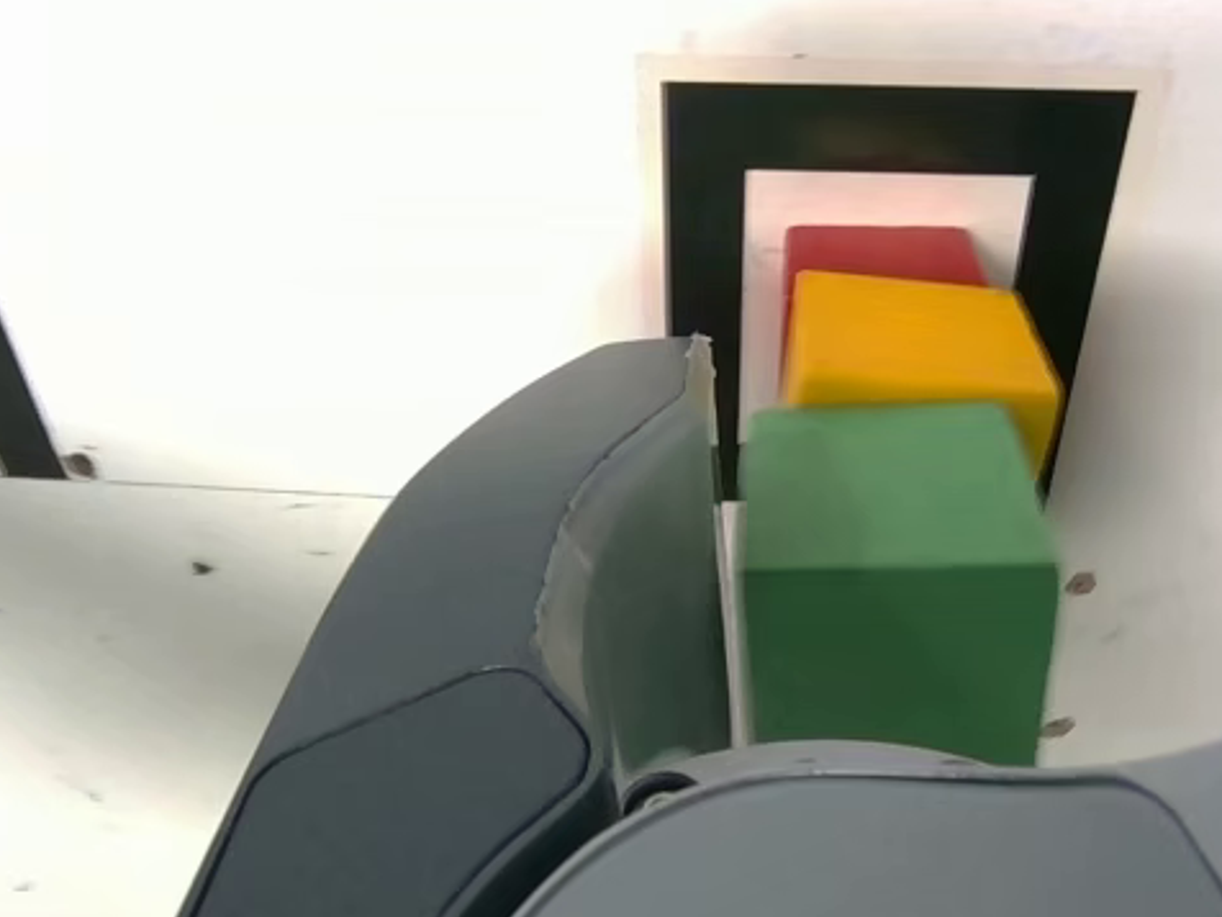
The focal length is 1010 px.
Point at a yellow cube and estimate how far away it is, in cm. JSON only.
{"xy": [874, 337], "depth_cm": 16.9}
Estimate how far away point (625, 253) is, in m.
0.230
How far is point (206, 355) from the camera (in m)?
0.253
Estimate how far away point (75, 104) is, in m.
0.222
